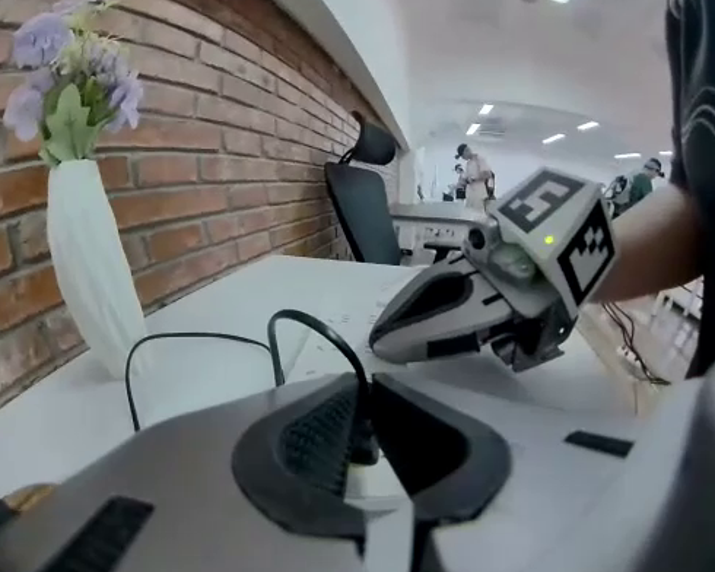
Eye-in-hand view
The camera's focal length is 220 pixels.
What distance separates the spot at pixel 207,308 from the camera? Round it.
About 30 cm.
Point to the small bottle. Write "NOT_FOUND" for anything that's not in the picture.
NOT_FOUND
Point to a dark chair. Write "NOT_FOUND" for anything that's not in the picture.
365,203
